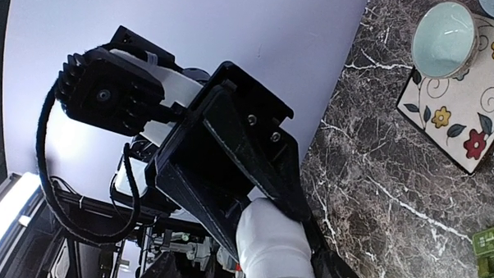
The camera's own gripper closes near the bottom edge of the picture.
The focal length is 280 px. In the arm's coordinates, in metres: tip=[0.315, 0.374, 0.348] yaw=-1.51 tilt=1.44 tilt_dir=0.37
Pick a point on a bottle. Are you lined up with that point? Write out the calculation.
Bottle: at (276, 254)
Going straight down, the gripper lands at: (256, 266)
Gap right in the image: about 0.005 m
Gap up in the image: about 0.004 m
Image right, in the arm's axes = (cos(yaw), sin(yaw)) = (cos(-1.51), sin(-1.51)) = (0.061, -0.998)
Image up, in the arm's axes = (-sin(yaw), cos(yaw)) = (0.998, 0.061)
Move = gap right * image right + gap up * image up = 0.005 * (0.061, -0.998) + 0.004 * (0.998, 0.061) = (0.004, -0.005) m
Target = tip + move = (0.315, 0.374) + (0.004, -0.005) = (0.319, 0.369) m
Length of the move = sqrt(0.004^2 + (-0.005)^2) = 0.006 m
Lined up (within 0.02 m)? 0.006 < 0.02, so yes
